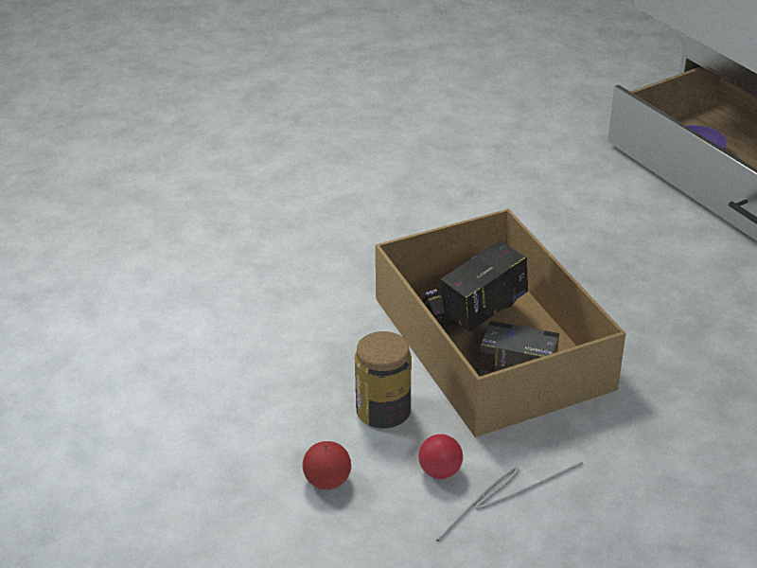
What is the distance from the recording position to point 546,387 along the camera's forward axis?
1944mm

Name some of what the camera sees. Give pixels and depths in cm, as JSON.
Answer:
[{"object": "jar", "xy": [383, 380], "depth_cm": 188.8}, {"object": "box", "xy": [484, 285], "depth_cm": 198.4}]

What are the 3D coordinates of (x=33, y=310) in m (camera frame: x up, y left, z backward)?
(-0.046, 0.608, -2.204)

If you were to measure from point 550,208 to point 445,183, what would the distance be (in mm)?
222

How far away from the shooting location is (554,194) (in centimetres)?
247.4

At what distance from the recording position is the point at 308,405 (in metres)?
2.002

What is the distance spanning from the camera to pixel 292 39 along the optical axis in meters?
3.020

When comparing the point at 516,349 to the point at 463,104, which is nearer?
the point at 516,349

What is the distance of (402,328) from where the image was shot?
83.57 inches

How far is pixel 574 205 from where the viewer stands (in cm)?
244.2

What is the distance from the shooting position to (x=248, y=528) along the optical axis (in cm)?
180.0

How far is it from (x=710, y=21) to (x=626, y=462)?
86.3cm

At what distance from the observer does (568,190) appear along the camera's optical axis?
2485mm

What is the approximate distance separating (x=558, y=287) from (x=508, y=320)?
0.110 metres

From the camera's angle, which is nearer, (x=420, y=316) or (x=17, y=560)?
(x=17, y=560)

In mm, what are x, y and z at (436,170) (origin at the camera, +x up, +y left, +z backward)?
(230, -119, -2548)

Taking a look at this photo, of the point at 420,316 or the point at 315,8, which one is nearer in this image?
the point at 420,316

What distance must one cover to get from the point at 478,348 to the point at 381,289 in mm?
203
